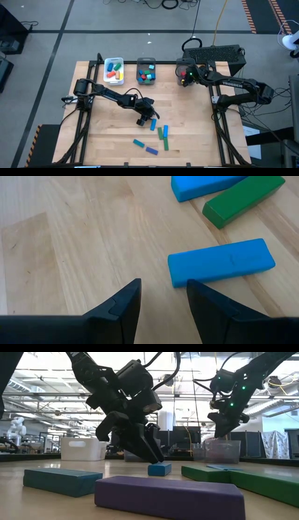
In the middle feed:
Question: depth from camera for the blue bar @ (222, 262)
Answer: 113 millimetres.

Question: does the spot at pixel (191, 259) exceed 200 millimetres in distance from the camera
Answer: No.

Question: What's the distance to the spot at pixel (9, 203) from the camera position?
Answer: 168 millimetres.

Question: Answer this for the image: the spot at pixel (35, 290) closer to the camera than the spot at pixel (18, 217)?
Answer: Yes.

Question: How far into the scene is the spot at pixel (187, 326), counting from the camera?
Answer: 112 millimetres.

